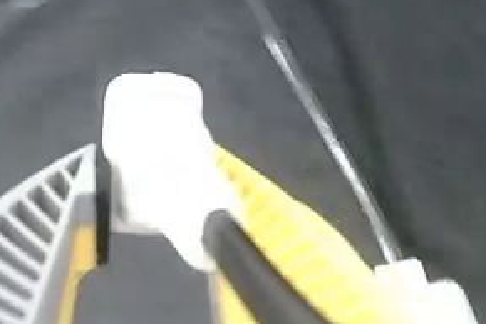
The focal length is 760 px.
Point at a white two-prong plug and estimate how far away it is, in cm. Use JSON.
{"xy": [151, 116], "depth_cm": 12.9}
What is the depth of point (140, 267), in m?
0.245
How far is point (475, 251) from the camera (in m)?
0.208
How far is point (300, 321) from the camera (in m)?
0.087
